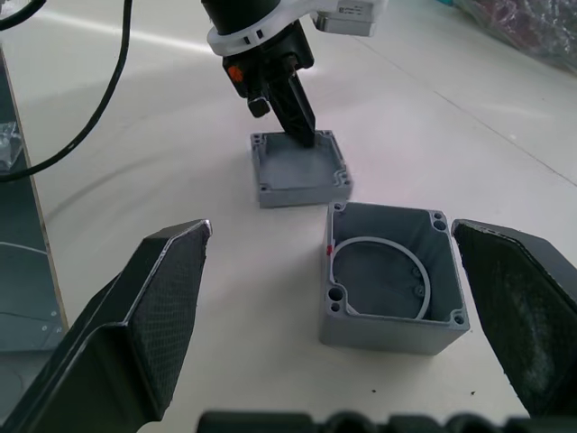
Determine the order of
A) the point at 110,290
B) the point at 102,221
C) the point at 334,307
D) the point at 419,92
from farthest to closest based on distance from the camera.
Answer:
the point at 419,92 > the point at 102,221 > the point at 334,307 > the point at 110,290

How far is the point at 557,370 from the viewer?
2.46 inches

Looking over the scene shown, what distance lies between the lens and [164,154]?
282 mm

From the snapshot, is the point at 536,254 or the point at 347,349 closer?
the point at 536,254

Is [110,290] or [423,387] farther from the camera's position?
[423,387]

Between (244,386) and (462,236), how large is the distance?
133 mm

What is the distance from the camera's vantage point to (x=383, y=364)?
189mm

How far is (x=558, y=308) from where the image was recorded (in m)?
0.06

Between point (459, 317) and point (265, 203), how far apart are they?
5.68 inches

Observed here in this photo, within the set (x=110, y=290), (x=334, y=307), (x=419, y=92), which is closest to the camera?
(x=110, y=290)

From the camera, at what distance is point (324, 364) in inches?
7.33

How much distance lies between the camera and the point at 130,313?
0.06 meters

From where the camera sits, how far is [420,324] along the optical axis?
167mm

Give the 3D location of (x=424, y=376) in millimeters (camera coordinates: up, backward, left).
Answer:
(-85, -186, -71)

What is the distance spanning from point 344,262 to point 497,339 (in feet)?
0.46

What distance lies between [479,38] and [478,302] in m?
0.52

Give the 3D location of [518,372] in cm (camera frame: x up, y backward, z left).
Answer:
(-3.2, -7.1, -4.7)

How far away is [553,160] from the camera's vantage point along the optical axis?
0.31 m

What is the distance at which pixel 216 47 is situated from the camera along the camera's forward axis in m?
0.22

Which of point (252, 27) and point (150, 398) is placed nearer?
point (150, 398)

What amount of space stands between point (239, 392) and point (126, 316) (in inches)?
5.29

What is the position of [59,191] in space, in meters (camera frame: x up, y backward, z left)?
(0.017, -0.252, 0.166)

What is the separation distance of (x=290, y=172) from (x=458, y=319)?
151mm
